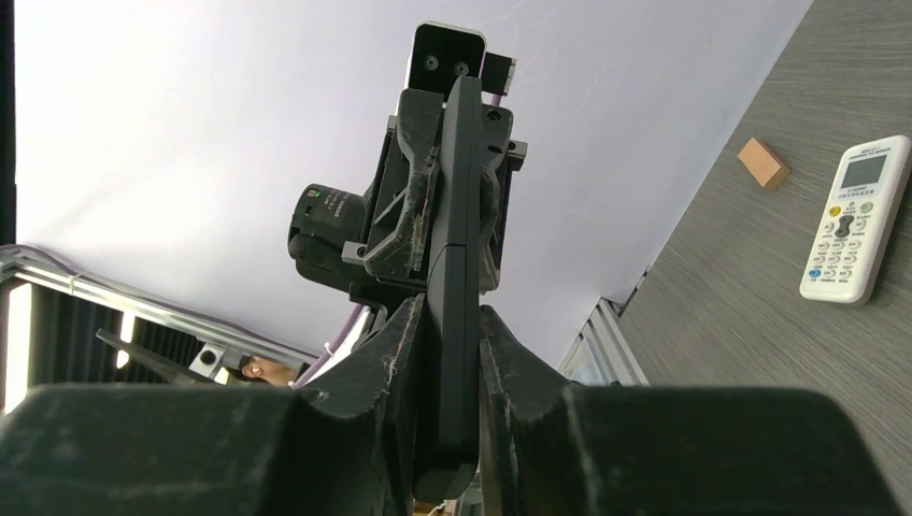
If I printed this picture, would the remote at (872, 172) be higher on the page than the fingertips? Yes.
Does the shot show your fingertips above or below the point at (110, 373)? Above.
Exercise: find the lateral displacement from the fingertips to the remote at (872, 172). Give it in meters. Right by 0.316 meters.
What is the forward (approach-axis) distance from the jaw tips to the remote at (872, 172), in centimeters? Approximately 19.2 centimeters.
